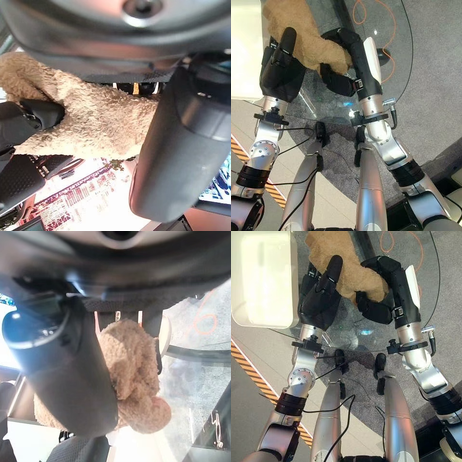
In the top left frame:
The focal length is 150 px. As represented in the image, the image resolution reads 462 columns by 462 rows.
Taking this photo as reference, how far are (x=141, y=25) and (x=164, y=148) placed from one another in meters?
0.059

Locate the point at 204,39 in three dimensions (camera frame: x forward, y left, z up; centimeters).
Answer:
(6.0, -3.8, 3.2)

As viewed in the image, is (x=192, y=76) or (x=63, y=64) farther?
(x=63, y=64)

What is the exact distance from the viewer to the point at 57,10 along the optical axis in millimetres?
79

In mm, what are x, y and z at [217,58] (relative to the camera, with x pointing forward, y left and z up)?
(60, -44, 25)

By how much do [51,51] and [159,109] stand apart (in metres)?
0.072

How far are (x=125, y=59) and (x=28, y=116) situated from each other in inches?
3.23

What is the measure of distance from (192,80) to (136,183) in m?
0.070

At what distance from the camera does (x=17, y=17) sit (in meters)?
0.084

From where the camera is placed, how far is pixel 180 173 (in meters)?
0.068

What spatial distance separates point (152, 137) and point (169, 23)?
0.053m

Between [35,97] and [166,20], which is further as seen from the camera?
[35,97]

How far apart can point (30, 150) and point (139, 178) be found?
96mm

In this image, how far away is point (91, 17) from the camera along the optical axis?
7.3 centimetres

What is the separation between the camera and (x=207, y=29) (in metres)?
0.059

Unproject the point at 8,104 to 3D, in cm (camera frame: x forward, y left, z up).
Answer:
(11.5, 7.7, 0.8)

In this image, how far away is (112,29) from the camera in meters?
0.075

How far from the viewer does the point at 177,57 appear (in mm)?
67

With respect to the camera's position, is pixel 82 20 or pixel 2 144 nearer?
pixel 82 20

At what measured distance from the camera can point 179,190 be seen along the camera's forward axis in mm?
73

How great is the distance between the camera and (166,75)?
77 millimetres
